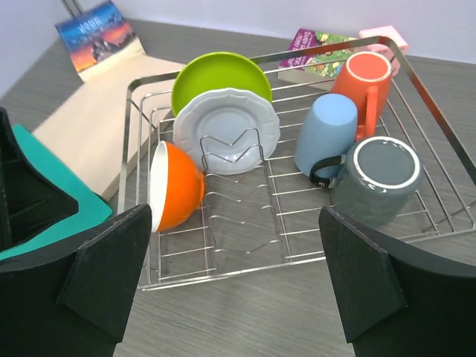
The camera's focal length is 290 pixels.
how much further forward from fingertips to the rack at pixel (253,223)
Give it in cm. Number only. 13.9
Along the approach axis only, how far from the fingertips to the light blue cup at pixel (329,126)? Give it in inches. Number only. 7.0
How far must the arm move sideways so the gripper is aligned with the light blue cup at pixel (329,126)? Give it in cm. right 10.6
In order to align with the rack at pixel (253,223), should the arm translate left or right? right
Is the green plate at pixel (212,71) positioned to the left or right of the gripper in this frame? left
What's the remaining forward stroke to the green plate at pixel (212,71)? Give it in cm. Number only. 28.4
